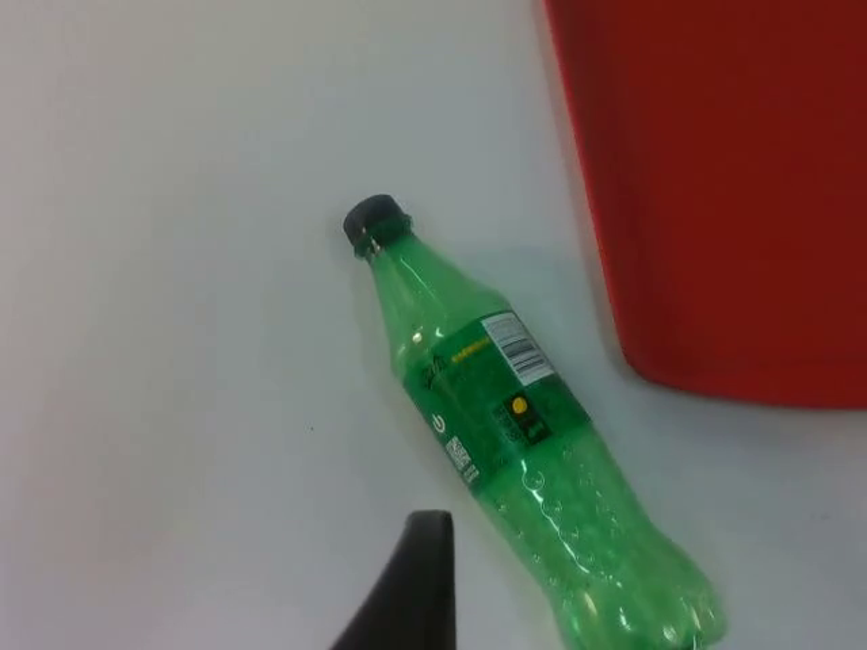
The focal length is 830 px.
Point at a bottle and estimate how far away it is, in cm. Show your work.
Location: (519, 439)
Edge pixels: (461, 477), (573, 396)
Size in pixels = sqrt((573 - 461)^2 + (477 - 396)^2) = 138 px
Actual size: about 5.6 cm
Distance = focal length * actual size / size in pixels = 830 * 5.6 / 138 = 33.7 cm
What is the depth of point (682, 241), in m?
0.433
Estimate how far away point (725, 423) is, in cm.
39.5
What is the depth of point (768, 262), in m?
0.432
